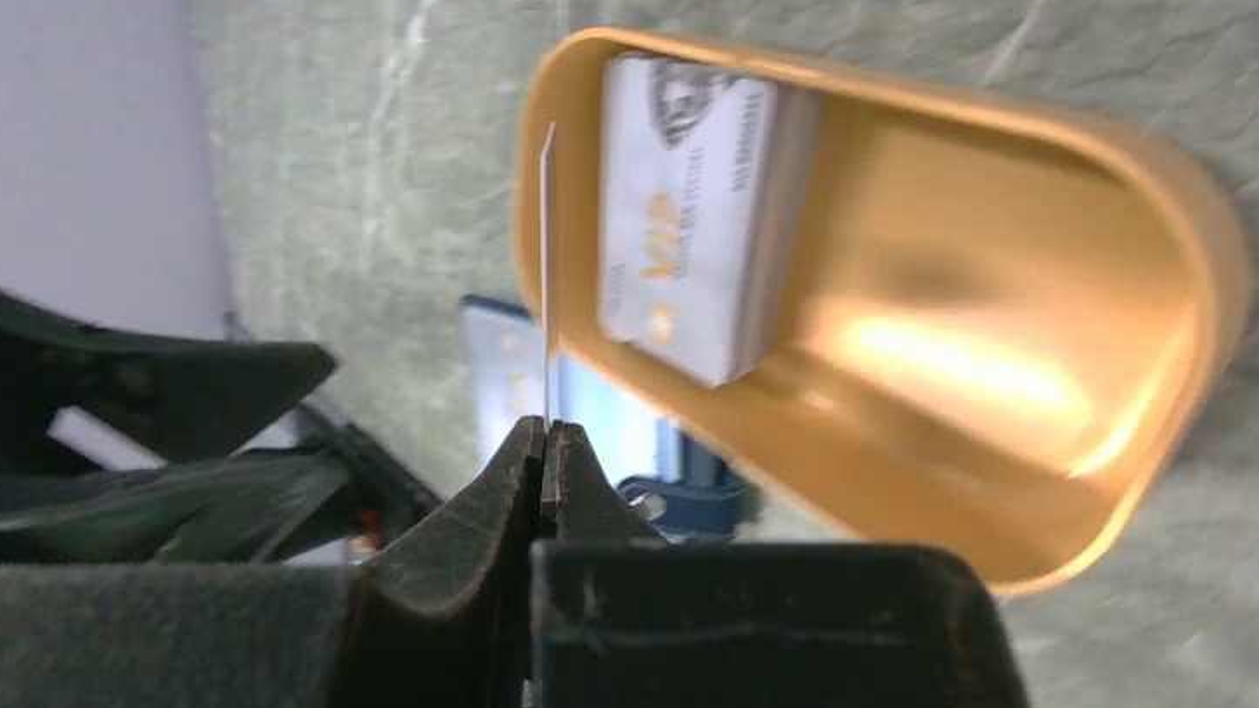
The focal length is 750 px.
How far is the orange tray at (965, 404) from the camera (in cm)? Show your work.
Real span ≈ 18.8 cm
Edge pixels: (518, 144), (1195, 410)
Span in pixels = √((1195 - 518)² + (410 - 144)²) = 727 px
Depth = focal length × real span / span in pixels = 750 × 18.8 / 727 = 19.4 cm
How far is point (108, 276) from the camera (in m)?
0.66
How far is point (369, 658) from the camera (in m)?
0.04
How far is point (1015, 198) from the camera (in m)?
0.17
